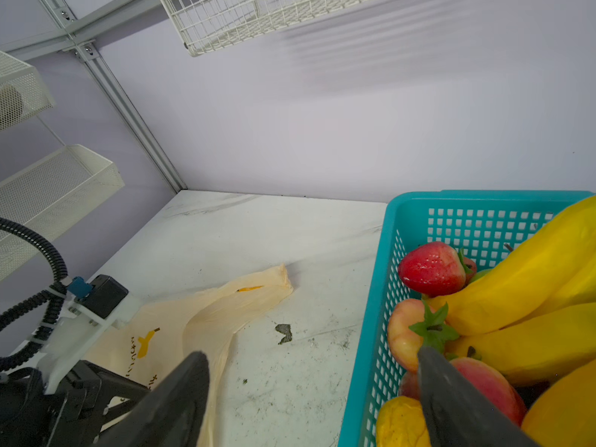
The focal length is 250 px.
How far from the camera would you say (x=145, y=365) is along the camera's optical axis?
1.315 feet

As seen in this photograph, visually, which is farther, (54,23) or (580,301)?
(54,23)

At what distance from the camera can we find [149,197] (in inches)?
29.39

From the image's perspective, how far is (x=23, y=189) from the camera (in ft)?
1.688

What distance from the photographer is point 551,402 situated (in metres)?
0.148

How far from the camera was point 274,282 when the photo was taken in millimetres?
429

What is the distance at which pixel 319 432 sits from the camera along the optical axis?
27.5cm

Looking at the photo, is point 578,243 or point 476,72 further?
point 476,72

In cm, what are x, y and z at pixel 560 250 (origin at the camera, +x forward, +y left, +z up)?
(17.5, -19.0, -1.8)

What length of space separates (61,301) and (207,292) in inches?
9.13

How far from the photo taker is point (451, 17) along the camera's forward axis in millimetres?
286

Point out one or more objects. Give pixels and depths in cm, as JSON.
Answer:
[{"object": "basket", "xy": [376, 330], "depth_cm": 22.3}, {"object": "fake fruits", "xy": [530, 272], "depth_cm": 18.5}]

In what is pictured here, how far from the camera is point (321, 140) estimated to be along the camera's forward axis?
478 mm

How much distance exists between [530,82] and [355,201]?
30.2 centimetres

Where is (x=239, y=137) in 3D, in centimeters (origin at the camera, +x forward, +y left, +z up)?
(56.7, 12.8, 18.0)

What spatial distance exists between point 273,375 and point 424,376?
0.285 meters

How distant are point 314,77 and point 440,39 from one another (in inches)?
7.24

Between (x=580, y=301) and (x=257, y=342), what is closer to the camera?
(x=580, y=301)
